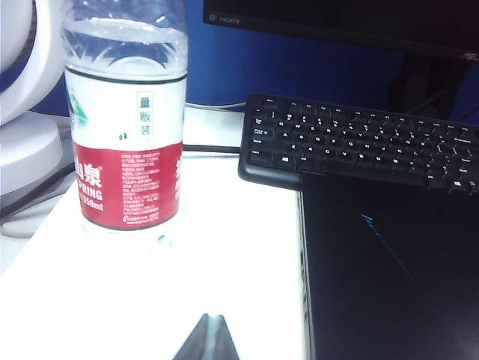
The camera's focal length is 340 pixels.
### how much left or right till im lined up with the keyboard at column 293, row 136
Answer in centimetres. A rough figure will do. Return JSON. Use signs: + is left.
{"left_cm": -6}

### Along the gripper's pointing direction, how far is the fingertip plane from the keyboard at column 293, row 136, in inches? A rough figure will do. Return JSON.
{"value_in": 12}

